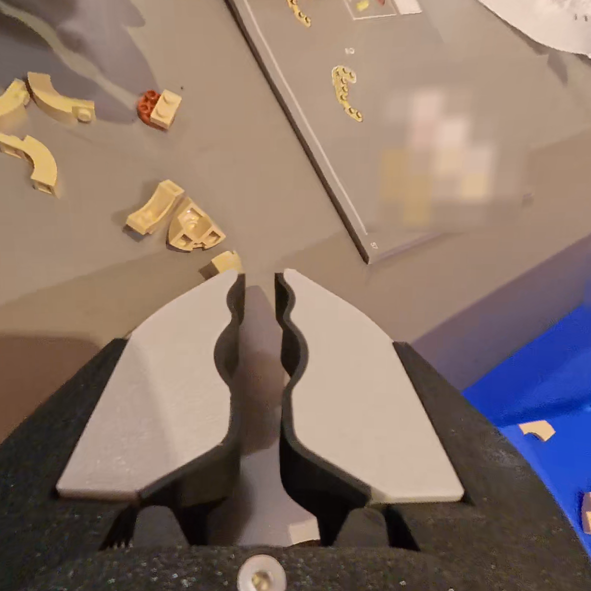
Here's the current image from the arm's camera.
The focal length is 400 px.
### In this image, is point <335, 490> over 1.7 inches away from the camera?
yes

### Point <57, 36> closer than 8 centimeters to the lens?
no

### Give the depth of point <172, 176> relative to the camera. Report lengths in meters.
Around 0.166 meters.

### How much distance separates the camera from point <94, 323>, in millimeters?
Close to 137 millimeters.

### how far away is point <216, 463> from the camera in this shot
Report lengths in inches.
Roughly 2.7 inches from the viewpoint.

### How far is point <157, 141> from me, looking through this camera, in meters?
It's roughly 0.168 meters from the lens.

